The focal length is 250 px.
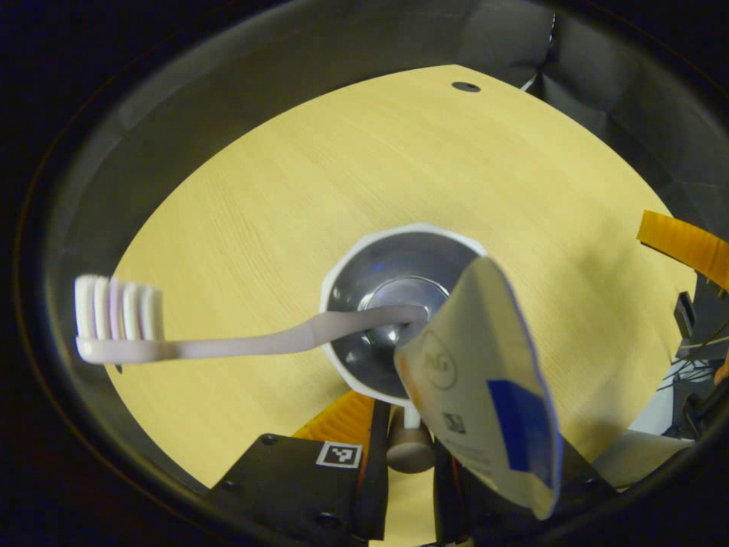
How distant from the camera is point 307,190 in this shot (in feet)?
0.852

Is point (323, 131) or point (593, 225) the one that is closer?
point (593, 225)

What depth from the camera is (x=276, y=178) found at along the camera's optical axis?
274 mm

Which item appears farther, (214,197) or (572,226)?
(214,197)

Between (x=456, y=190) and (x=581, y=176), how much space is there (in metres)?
0.221

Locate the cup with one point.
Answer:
[380, 266]

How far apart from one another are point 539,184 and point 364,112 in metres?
0.282

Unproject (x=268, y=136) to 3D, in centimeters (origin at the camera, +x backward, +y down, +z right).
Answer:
(-31.5, -25.2, -17.2)

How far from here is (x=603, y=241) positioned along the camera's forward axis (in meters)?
0.192

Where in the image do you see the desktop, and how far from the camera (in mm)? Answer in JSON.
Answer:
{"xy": [380, 167], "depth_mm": 254}

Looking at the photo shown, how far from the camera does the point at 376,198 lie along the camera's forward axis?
24.5 cm

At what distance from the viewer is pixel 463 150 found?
9.75 inches

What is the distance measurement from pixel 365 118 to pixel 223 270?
0.303 metres

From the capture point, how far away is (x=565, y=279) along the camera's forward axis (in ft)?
0.639

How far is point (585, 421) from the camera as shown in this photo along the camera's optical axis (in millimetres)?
143

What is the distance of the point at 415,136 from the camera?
10.35 inches

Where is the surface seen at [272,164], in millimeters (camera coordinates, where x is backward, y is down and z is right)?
(-284, -167, -134)

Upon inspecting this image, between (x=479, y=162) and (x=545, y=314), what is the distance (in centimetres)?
21.6
